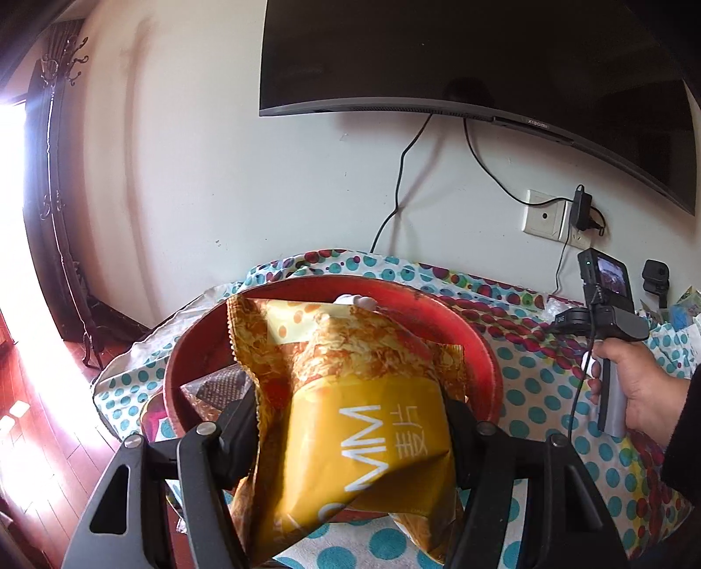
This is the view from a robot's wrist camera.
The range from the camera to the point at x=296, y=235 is 60 centimetres.
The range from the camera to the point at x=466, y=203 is 45 centimetres.
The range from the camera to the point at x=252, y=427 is 8 centimetres.
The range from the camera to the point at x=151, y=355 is 47 centimetres.
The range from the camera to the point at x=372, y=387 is 7 centimetres.
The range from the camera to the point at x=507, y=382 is 26 centimetres.
